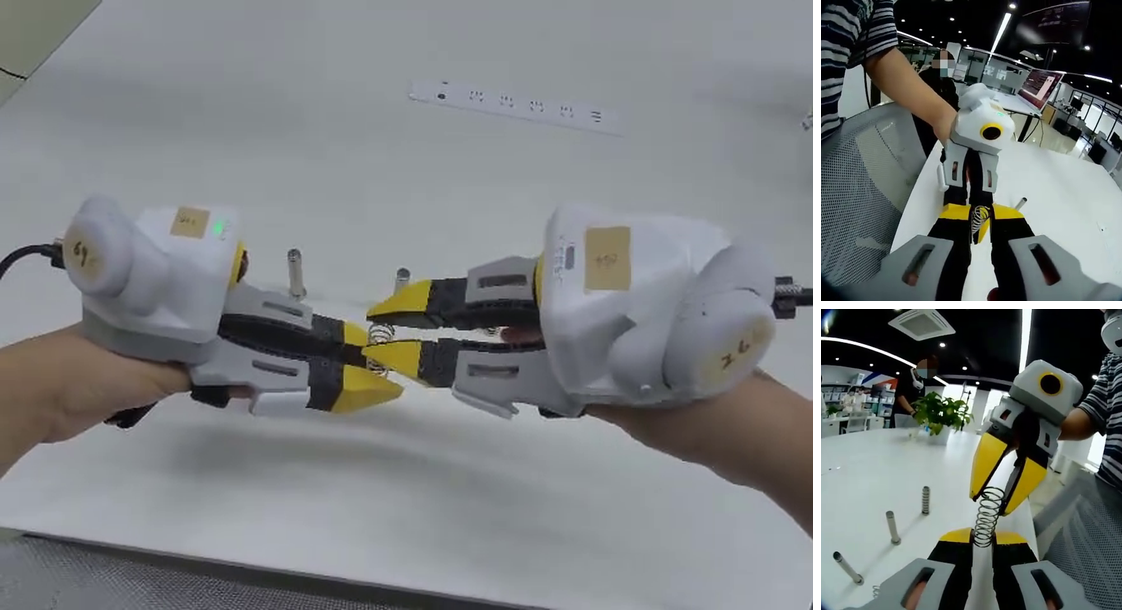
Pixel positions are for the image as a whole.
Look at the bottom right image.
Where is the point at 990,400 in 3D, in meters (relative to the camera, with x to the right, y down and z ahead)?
(0.701, -2.326, 4.875)

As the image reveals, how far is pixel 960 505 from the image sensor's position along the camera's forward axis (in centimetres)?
29.0

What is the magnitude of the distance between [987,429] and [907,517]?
0.21m

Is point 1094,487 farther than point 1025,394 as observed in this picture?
Yes

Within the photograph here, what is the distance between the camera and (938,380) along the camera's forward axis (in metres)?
4.83

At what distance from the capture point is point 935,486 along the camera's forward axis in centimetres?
34.4

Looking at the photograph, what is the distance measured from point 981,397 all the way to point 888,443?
16.167ft

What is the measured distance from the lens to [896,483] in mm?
309

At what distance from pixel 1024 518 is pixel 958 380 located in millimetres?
5800

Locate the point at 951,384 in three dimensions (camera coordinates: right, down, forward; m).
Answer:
(-0.903, -3.160, 5.069)

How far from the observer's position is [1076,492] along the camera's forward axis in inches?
8.60

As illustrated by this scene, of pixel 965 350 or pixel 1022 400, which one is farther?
pixel 965 350

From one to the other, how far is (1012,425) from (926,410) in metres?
0.78

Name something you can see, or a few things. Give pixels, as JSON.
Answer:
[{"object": "loose spring", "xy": [875, 589]}]

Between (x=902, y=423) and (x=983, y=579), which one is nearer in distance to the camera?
(x=983, y=579)

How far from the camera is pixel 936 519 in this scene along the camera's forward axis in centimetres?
22.8

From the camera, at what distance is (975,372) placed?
417.3 cm

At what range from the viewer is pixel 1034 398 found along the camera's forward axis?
13.1 centimetres
